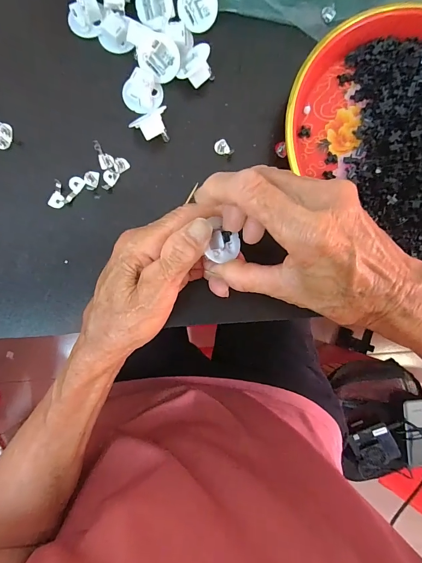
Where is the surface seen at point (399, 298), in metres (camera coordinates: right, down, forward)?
(0.105, 0.010, 0.182)

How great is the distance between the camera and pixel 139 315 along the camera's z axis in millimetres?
197

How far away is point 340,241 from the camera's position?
6.47 inches

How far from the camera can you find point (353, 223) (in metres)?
0.17

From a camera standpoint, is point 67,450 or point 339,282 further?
point 67,450

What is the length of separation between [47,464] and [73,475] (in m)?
0.03

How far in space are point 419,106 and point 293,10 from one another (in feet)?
0.44

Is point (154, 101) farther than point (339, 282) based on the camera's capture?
Yes

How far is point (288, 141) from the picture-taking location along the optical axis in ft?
0.82

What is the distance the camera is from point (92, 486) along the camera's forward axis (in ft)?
0.94

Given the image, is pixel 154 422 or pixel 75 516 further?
pixel 154 422

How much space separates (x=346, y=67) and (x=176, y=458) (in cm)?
36.8

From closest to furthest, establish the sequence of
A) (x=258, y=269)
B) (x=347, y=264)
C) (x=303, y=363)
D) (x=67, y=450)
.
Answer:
(x=347, y=264), (x=258, y=269), (x=67, y=450), (x=303, y=363)

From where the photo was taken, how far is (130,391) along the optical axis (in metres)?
0.39

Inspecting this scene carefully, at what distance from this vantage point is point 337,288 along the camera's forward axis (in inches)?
7.15

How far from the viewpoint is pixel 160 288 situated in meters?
0.19

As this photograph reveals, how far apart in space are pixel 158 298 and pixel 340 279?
4.10 inches

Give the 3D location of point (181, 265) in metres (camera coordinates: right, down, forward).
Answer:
(-0.018, -0.010, 0.200)

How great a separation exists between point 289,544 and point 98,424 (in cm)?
21.1

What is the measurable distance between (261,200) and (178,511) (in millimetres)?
218

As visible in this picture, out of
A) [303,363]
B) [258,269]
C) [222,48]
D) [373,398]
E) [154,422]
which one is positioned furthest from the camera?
[373,398]

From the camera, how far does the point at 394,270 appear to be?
7.19 inches

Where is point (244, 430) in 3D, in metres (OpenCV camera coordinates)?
(0.034, 0.155, 0.338)
